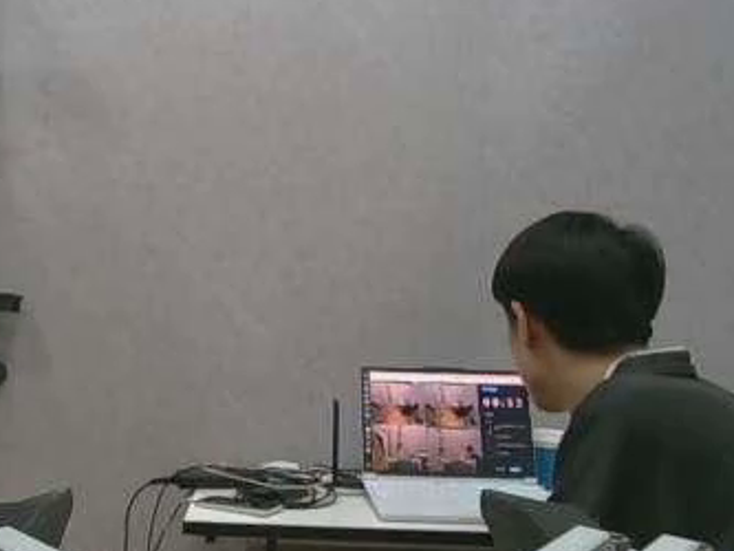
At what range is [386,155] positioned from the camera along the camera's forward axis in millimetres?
1997

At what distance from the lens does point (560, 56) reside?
80.99 inches

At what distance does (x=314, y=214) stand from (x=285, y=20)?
45.1 cm

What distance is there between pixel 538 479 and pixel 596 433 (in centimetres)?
86.0

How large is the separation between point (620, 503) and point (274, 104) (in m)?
1.31

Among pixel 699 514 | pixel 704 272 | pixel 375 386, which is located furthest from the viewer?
pixel 704 272

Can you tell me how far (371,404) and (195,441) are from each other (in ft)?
1.44

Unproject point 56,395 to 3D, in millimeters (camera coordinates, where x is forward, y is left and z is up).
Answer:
(1875, 706, -273)

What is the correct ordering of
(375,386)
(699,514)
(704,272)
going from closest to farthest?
1. (699,514)
2. (375,386)
3. (704,272)

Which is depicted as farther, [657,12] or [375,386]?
[657,12]

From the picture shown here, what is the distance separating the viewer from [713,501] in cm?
90.7

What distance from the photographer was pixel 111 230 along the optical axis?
191.1cm

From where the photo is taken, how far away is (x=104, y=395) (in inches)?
74.36

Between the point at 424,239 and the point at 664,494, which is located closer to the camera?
the point at 664,494

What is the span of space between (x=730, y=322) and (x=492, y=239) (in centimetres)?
57.0

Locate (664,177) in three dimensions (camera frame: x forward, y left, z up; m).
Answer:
(2.071, -0.662, 0.220)

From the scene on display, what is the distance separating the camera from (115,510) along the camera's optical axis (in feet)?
6.16

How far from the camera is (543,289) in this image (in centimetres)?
109.0

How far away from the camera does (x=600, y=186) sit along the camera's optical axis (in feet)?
6.73

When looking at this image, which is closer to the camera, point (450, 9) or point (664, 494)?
point (664, 494)

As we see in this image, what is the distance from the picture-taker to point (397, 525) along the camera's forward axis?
1454 mm

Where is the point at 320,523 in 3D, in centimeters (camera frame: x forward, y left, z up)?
(144.3, 7.9, -41.8)

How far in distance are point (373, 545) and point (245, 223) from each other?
2.644ft
